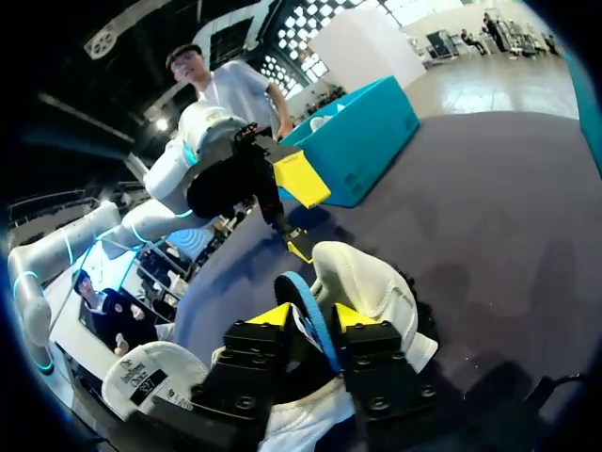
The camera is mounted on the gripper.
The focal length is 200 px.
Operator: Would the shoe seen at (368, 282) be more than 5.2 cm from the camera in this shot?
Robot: Yes
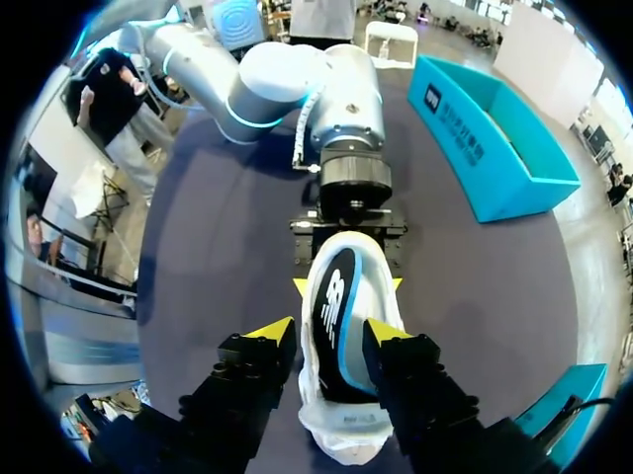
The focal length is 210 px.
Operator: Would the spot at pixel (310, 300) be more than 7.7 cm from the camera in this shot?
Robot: Yes
